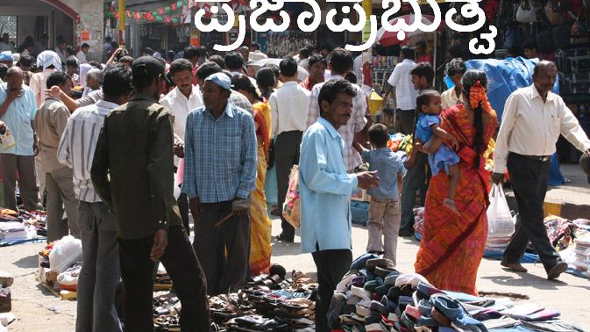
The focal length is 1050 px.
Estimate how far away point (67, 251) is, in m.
9.156
